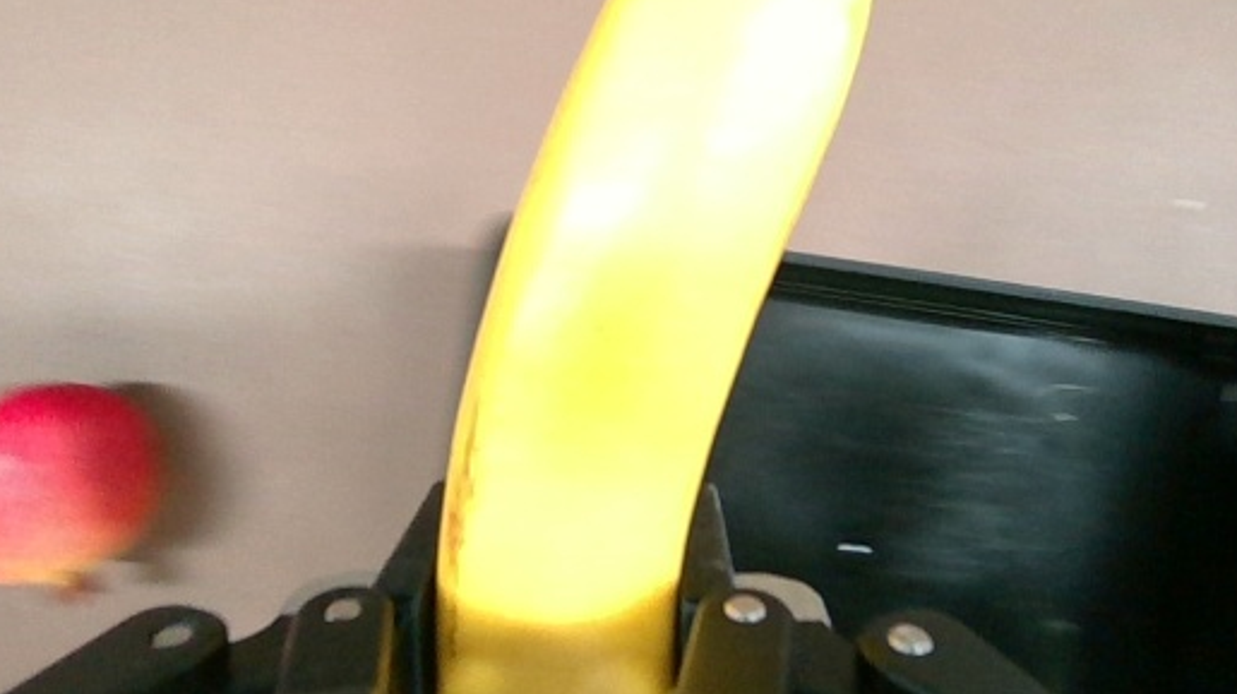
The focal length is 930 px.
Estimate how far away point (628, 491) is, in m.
0.123
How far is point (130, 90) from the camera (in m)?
0.418
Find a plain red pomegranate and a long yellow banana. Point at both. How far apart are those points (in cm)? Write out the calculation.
Plain red pomegranate: pixel (39, 486), depth ≈ 34.2 cm
Long yellow banana: pixel (702, 102), depth ≈ 11.9 cm
Offset across the image ≈ 25.5 cm
Depth offset = 34.2 - 11.9 = 22.3 cm
Total distance = sqrt(offset across the image^2 + depth offset^2) = sqrt(25.5^2 + 22.3^2) = 33.9 cm
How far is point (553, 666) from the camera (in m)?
0.124
